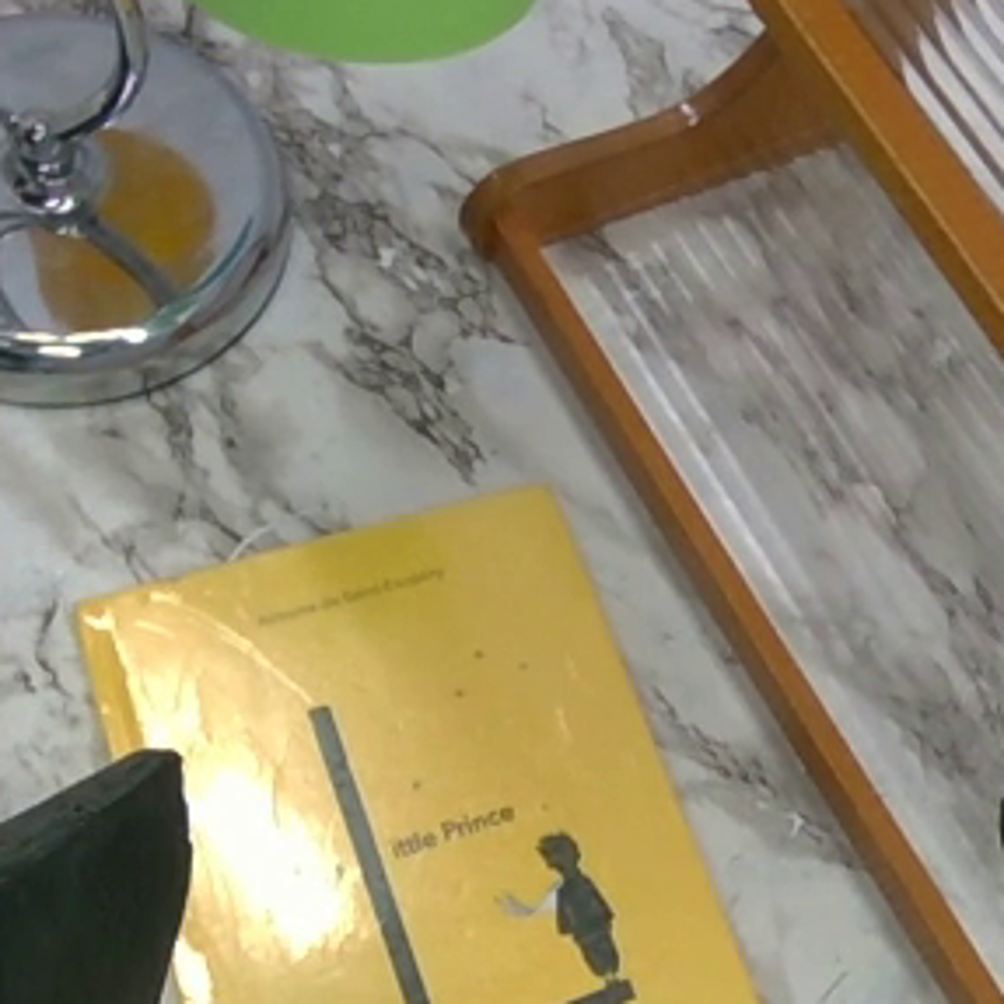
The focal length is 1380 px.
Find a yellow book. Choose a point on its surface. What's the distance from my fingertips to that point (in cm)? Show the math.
Where the fingertips would meet: pixel (597, 774), depth: about 14.9 cm
Yellow book: pixel (449, 953), depth: about 37.9 cm
Ahead = object depth - fingertip depth = 37.9 - 14.9 = 23.0 cm
Right of the fingertips: about -5.1 cm
Down from the fingertips: about 7.8 cm
Straight-line distance = sqrt(ahead^2 + right^2 + down^2) = sqrt(23.0^2 + (-5.1)^2 + 7.8^2) = 24.8 cm
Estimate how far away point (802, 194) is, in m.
0.528
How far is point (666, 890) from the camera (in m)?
0.399
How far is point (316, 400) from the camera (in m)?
0.453
